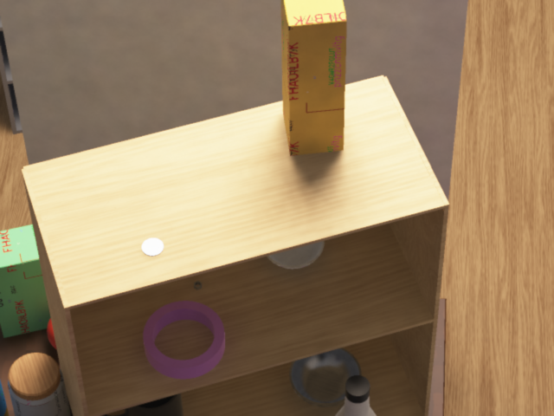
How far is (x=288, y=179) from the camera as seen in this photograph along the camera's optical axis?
2.076m

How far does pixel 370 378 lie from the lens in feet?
8.025

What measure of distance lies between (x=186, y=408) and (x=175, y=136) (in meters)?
0.466

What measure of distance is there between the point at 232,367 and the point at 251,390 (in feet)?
0.835

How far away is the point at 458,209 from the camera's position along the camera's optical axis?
350.3cm

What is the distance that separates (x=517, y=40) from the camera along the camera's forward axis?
378.2 cm

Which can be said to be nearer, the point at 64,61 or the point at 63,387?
the point at 63,387

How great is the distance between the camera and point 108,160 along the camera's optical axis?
2.097 metres

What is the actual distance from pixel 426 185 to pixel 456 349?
127.5cm

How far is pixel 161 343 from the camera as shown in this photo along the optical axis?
87.06 inches

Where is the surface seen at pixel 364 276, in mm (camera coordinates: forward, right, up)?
(2271, 111, -86)

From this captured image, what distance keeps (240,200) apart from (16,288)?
19.37 inches

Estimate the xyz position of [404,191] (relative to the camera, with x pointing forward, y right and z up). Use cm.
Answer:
(206.3, 14.7, 1.9)

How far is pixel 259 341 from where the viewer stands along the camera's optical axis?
2.211 metres

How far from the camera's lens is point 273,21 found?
261.0 centimetres

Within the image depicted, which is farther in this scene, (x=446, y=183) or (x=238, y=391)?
(x=446, y=183)

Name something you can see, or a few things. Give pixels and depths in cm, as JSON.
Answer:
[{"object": "coin", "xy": [152, 247], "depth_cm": 201.5}, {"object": "bowl", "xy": [324, 377], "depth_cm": 244.3}]

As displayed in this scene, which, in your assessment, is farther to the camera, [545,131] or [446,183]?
[545,131]
